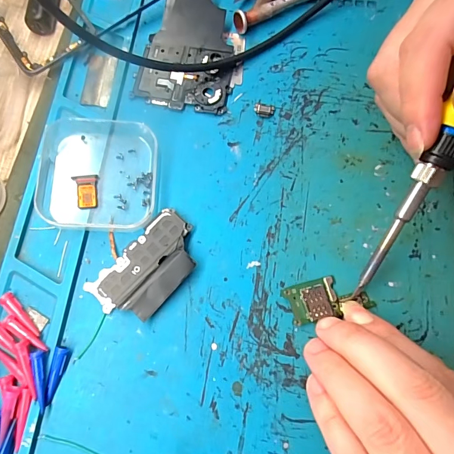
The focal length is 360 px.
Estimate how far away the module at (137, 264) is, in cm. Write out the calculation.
Edges: (103, 312), (191, 228)
True size ~ 6.5 cm
Size in pixels = sqrt((191 - 103)**2 + (312 - 228)**2) = 122 px
Depth = focal length * true size / size in pixels = 360 * 6.5 / 122 = 19.2 cm
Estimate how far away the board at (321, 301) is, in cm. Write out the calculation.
Edges: (294, 323), (372, 302)
True size ~ 4.2 cm
Size in pixels = sqrt((372 - 294)**2 + (323 - 302)**2) = 81 px
Depth = focal length * true size / size in pixels = 360 * 4.2 / 81 = 18.7 cm
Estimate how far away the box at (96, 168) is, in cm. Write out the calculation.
Edges: (37, 173), (157, 173)
True size ~ 6.9 cm
Size in pixels = 157 - 37 = 120 px
Depth = focal length * true size / size in pixels = 360 * 6.9 / 120 = 20.7 cm
